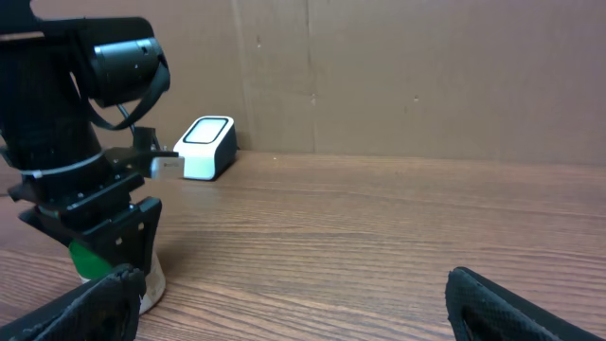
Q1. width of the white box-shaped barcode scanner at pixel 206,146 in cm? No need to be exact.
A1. 12

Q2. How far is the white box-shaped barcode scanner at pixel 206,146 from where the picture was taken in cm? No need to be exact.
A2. 56

